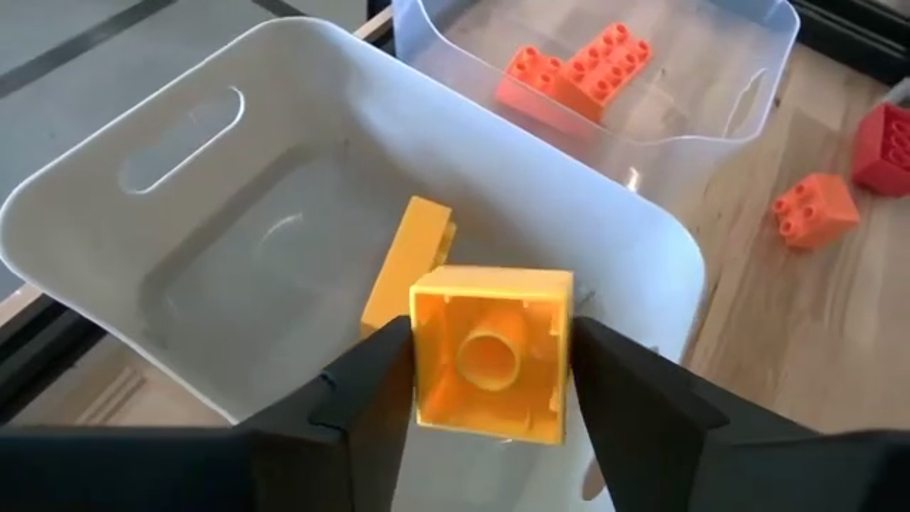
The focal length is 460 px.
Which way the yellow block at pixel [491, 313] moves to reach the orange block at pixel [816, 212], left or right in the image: right.
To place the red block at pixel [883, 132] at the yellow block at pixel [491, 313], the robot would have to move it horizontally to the left in the image.
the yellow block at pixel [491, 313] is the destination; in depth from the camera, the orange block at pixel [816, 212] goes closer
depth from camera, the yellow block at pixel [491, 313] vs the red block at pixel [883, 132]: closer
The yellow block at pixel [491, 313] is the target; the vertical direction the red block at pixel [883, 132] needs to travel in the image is down.
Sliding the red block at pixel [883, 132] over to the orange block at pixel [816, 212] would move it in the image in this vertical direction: down.
